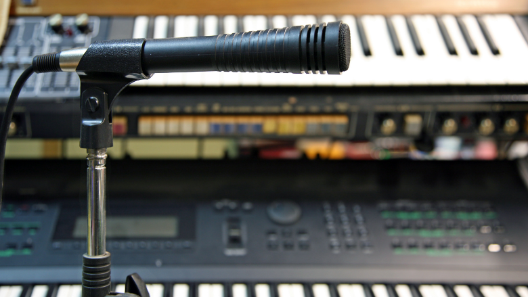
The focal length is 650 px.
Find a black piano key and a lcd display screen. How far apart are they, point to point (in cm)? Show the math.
Black piano key: pixel (394, 36), depth ≈ 94.1 cm
Lcd display screen: pixel (133, 226), depth ≈ 90.1 cm
Gap across the image ≈ 45.9 cm
Depth gap = 94.1 - 90.1 = 4.0 cm
Distance = sqrt(gap across the image^2 + depth gap^2) = sqrt(45.9^2 + 4.0^2) = 46.1 cm
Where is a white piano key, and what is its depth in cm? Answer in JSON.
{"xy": [354, 58], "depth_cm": 91.3}
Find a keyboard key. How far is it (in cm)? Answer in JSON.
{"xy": [363, 36], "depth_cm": 93.9}
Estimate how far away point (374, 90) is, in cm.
89.7
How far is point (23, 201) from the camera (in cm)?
91.7
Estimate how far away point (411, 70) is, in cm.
89.8
